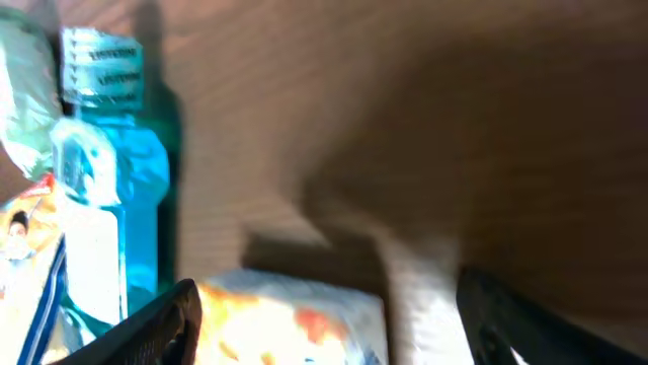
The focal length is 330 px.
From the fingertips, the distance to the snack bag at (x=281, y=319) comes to 1.7 cm.
